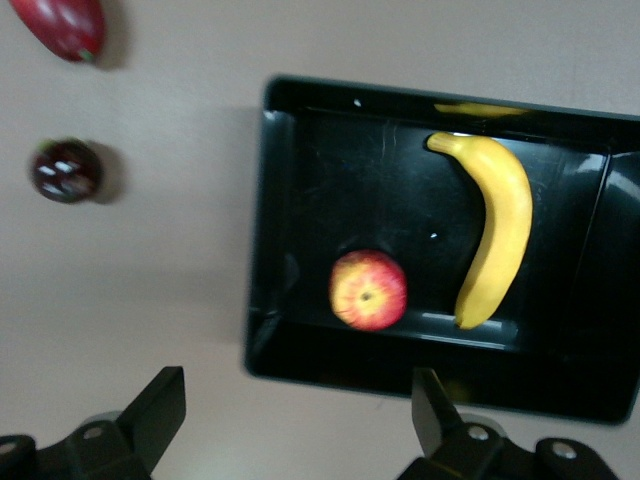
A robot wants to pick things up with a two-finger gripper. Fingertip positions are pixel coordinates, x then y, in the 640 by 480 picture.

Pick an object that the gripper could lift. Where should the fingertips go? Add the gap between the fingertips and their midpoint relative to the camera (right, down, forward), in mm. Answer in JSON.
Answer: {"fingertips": [[67, 128], [84, 213]], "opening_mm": 82, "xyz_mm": [-241, -70, 375]}

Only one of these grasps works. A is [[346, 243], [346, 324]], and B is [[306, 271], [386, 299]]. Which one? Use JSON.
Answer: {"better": "A", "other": "finger_hits_object"}

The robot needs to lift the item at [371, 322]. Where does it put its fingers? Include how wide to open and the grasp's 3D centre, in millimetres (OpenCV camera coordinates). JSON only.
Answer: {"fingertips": [[321, 291], [414, 282]], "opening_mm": 89, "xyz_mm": [42, 40, 368]}

